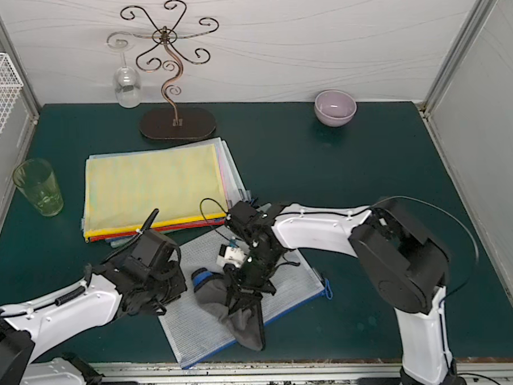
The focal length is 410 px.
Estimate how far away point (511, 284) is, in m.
0.955
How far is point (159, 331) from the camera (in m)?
0.833
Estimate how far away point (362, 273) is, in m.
0.551
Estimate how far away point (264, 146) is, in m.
1.146
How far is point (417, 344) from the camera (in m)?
0.599
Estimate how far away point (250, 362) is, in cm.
80.2
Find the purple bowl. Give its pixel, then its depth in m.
(333, 108), 1.202 m
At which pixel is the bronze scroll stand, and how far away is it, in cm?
(160, 125), 118.0 cm
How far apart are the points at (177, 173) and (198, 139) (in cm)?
11.8
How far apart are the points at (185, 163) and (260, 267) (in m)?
0.400
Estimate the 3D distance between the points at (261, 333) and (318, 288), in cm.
15.6
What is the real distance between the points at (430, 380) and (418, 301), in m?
0.216
